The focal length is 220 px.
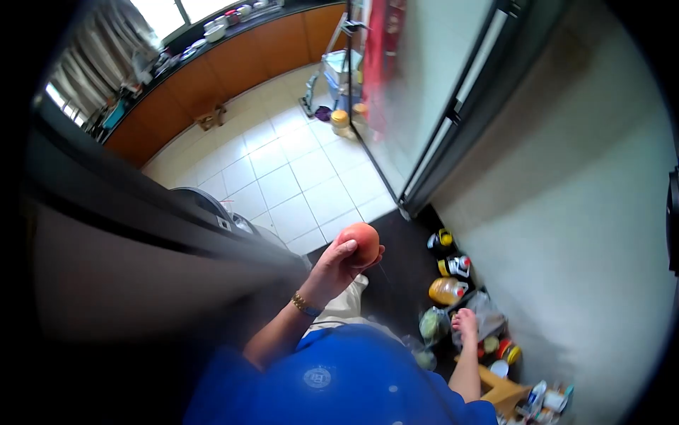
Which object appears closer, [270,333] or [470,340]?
[270,333]

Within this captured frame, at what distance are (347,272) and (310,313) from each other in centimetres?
10.8

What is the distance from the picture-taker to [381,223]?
162.1cm

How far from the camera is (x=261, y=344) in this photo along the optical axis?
13.22 inches

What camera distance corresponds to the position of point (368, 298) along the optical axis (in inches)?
60.29

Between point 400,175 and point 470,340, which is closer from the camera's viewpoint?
point 470,340

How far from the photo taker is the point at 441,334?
1221mm

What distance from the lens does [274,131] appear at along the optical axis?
1.83 meters

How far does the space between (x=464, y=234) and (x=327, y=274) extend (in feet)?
3.63

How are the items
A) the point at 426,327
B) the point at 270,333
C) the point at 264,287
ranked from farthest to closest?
1. the point at 426,327
2. the point at 264,287
3. the point at 270,333

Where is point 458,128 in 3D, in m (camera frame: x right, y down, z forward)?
(0.392, -0.336, 0.678)

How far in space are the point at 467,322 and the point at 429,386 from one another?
465mm

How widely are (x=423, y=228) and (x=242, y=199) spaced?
1.47 m

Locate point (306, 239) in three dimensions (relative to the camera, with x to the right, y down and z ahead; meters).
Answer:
(-0.322, 0.142, 1.548)

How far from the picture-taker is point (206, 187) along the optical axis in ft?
5.40

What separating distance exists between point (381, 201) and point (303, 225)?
0.60 metres

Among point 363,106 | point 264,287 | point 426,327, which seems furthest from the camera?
point 363,106

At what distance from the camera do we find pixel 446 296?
119.6 centimetres

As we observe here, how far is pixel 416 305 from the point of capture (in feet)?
4.68

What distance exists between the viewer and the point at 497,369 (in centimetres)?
92.9

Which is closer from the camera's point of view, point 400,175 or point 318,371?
point 318,371

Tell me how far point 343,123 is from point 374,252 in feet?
5.27

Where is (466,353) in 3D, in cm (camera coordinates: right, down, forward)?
(33.4, 38.6, 47.8)
